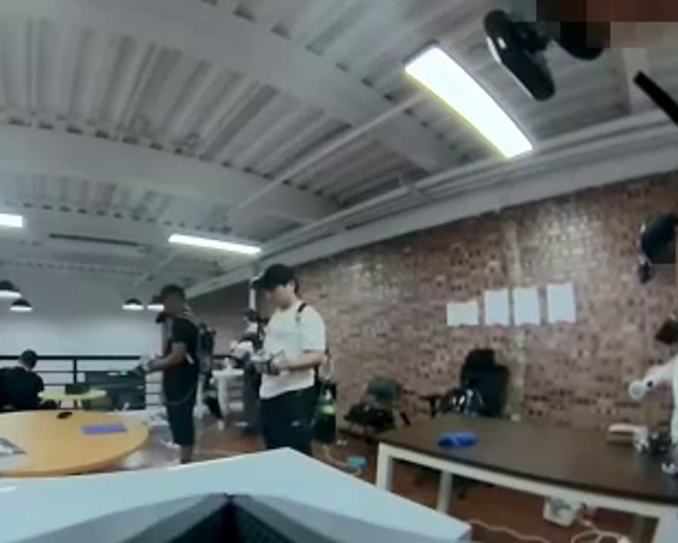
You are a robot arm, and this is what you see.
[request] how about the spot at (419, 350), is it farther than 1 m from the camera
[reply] yes
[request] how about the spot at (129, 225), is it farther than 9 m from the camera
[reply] no
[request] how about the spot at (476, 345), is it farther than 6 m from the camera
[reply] no
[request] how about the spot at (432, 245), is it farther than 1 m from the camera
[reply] yes
